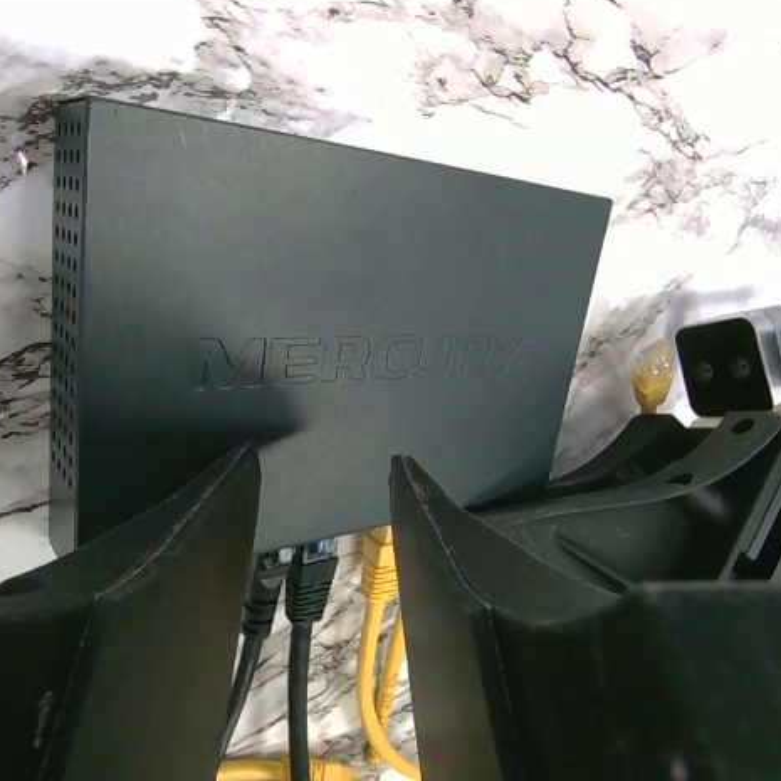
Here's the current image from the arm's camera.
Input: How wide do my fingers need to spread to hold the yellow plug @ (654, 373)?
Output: approx. 1.6 cm
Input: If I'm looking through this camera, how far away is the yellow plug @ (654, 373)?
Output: approx. 26.0 cm
